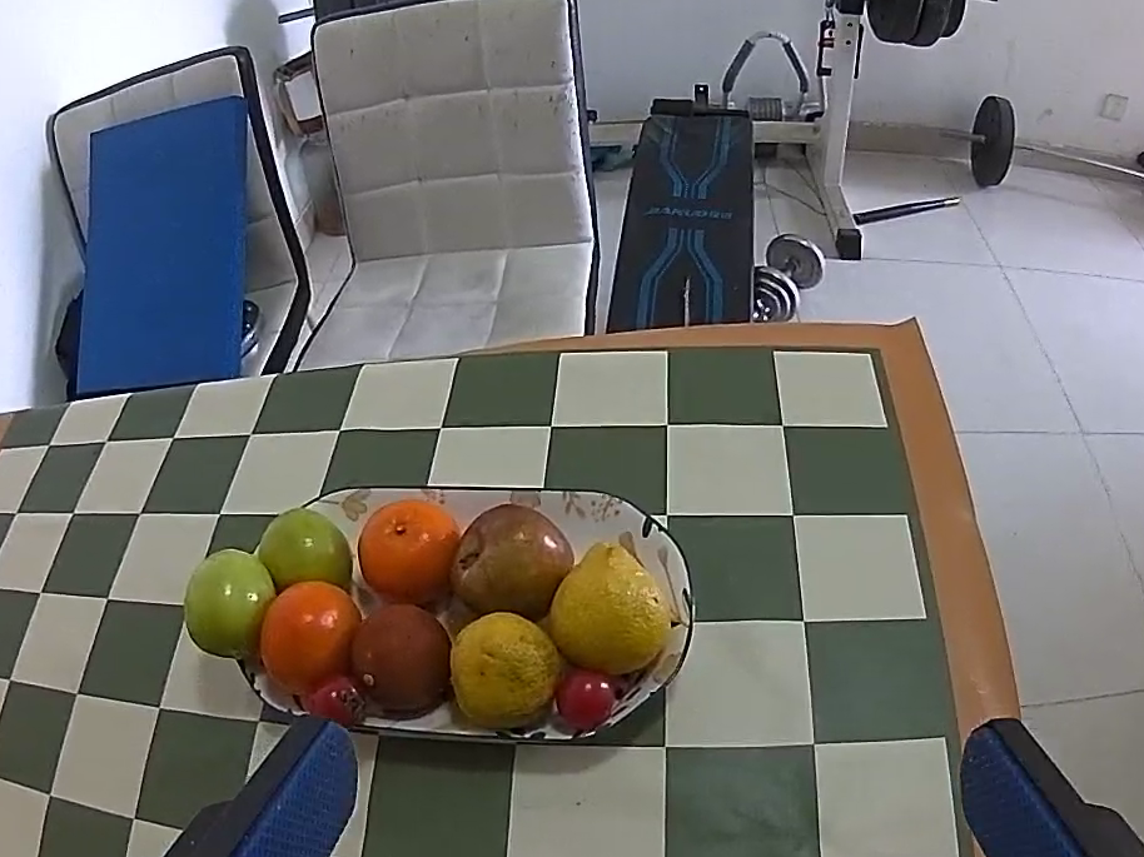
[request] Which of the smaller yellow fruit at pixel (505,664) and the blue cushion at pixel (163,253) is at the front, depth-wise?
[reply] the smaller yellow fruit
[request] For my lab report, what is the width of the smaller yellow fruit at pixel (505,664)? (in centimetres) A rough figure will do.
[reply] ~5 cm
